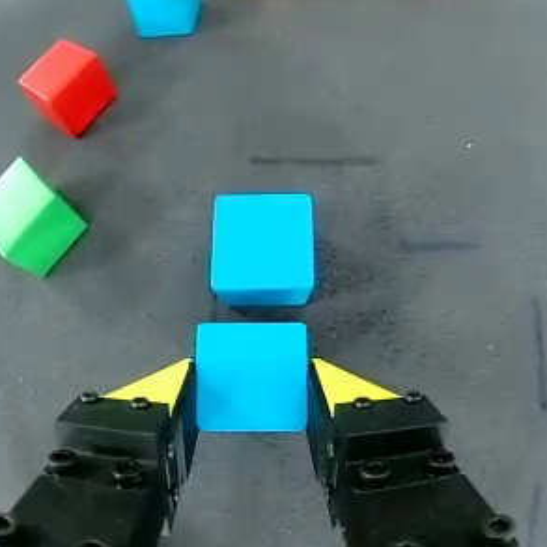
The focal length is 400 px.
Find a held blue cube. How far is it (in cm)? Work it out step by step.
Location: (251, 376)
Opposite edges: (196, 377), (307, 377)
Apparent size = 307 - 196 = 111 px
Actual size ≈ 2.8 cm
Depth = focal length * actual size / apparent size = 400 * 2.8 / 111 = 10.1 cm
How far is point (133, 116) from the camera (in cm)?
17.1
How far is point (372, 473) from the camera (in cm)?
6.0
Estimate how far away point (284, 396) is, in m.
0.092
